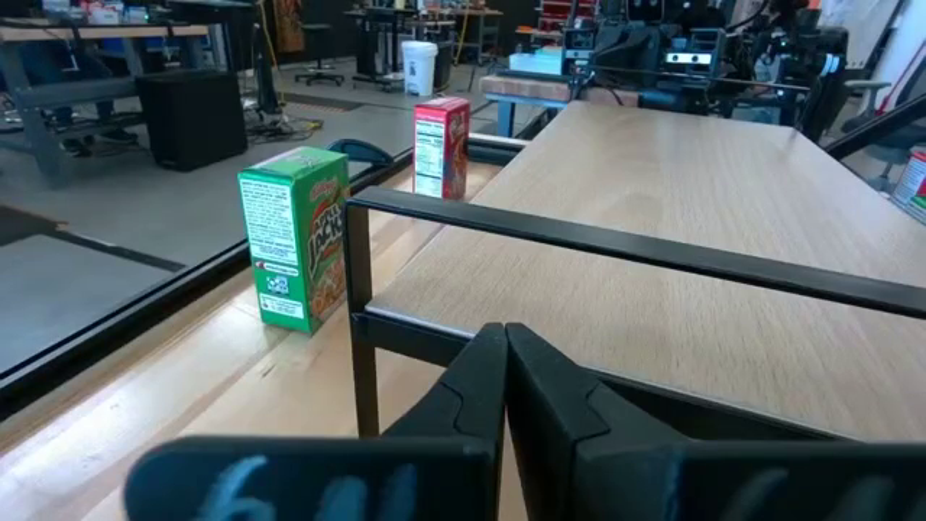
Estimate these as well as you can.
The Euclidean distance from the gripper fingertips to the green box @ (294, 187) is 23.4 cm.
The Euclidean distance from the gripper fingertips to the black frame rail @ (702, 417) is 5.5 cm.
